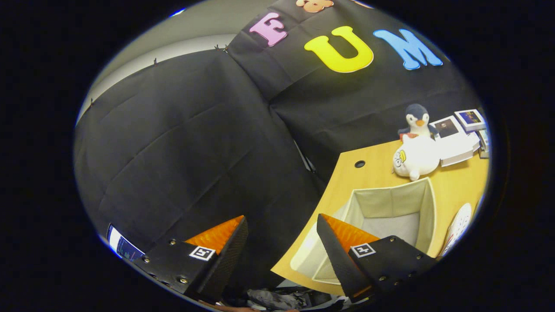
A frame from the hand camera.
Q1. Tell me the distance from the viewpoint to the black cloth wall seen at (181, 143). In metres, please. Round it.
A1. about 0.57 m

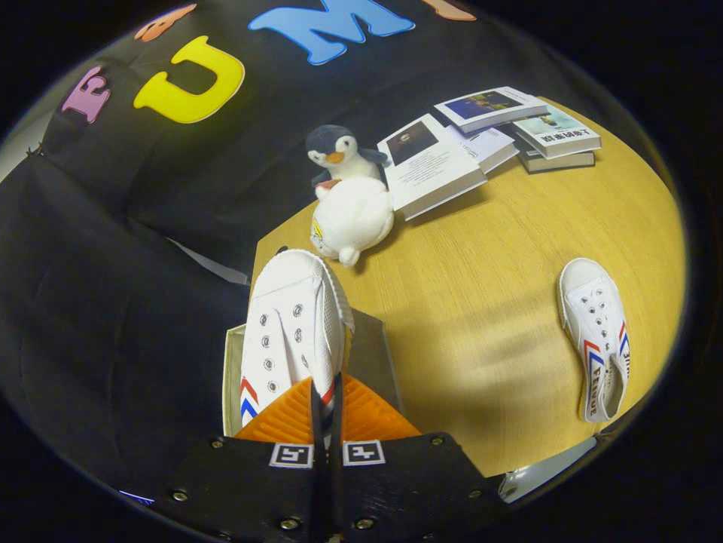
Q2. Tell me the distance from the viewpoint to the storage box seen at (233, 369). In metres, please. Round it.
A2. about 0.29 m

